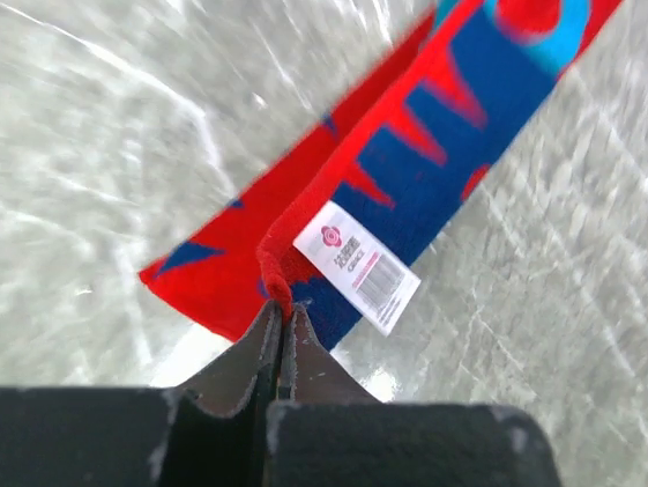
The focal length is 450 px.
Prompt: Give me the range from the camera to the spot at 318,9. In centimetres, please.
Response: 32.9

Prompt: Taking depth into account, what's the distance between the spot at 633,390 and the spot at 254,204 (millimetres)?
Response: 300

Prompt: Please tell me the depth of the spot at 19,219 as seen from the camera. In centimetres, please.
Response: 30.3

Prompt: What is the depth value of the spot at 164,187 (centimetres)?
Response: 31.2

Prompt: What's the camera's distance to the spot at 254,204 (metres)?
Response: 0.315

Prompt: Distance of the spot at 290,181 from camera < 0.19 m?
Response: no

